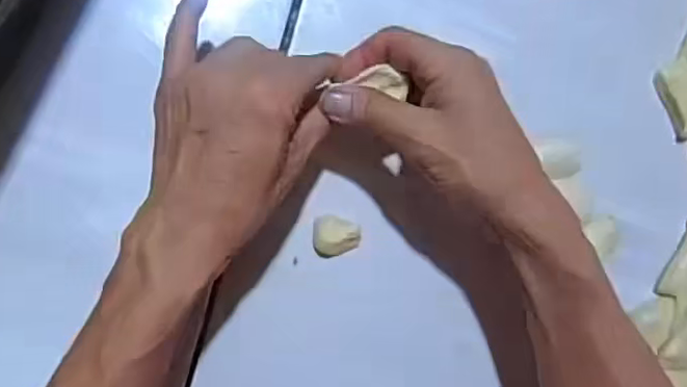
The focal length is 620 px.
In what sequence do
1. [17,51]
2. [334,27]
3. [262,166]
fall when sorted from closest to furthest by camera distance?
[262,166], [17,51], [334,27]

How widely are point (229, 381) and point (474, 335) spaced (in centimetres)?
18.1

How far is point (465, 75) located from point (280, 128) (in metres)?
0.102

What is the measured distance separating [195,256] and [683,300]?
0.344m

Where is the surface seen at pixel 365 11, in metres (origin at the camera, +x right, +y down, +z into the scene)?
(0.014, -0.120, 0.425)

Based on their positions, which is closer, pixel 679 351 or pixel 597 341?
pixel 597 341

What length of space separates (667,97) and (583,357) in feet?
0.724

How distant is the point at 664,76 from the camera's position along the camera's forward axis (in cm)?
44.8

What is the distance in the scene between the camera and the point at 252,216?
0.315m

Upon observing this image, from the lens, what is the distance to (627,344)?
329 mm

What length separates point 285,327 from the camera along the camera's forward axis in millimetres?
462

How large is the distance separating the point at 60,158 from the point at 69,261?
0.068 meters

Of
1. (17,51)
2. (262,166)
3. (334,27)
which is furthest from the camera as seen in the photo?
(334,27)

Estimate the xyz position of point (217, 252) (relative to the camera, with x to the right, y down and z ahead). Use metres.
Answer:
(-0.063, 0.030, 0.310)

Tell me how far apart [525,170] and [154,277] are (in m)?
0.198

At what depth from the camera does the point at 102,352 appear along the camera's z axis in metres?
0.301

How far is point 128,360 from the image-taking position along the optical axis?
0.299 meters

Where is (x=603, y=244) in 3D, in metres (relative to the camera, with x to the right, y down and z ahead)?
(0.182, 0.037, 0.437)

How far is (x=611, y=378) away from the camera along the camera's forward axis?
32.4 centimetres

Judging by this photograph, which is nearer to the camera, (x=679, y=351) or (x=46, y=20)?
(x=46, y=20)

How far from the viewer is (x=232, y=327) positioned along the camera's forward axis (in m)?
0.454

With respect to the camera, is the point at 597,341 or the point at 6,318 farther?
the point at 6,318

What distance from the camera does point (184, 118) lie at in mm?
306
